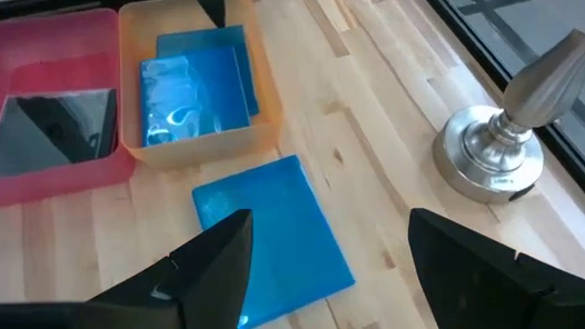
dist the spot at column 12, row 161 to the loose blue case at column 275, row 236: 32 cm
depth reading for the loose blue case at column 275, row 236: 41 cm
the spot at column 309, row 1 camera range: 63 cm
